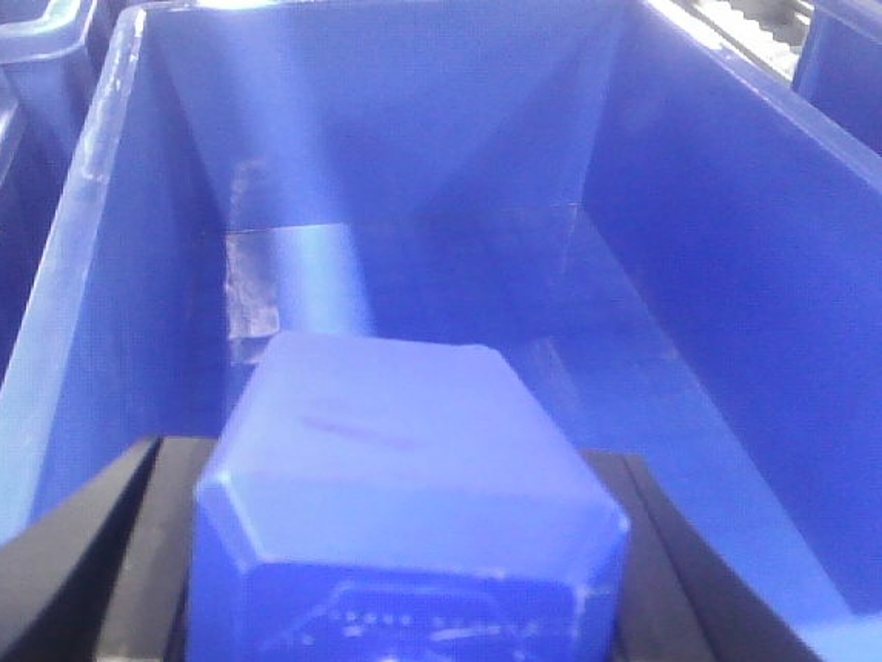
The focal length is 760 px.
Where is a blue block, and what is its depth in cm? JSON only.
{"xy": [411, 545], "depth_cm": 6.9}
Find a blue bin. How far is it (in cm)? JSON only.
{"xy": [528, 183], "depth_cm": 60.9}
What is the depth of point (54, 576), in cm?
7.6
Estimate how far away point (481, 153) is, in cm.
58.8
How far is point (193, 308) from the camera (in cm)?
50.7
